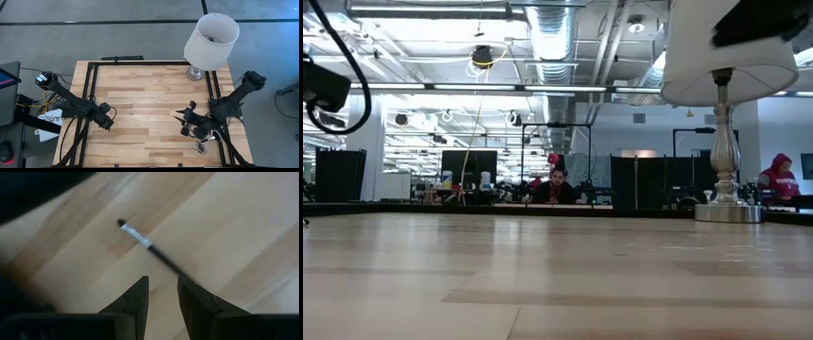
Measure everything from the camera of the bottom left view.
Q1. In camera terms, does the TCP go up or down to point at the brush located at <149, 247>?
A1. Up

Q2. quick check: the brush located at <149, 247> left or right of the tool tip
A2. Left

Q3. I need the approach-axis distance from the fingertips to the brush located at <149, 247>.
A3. About 42 mm

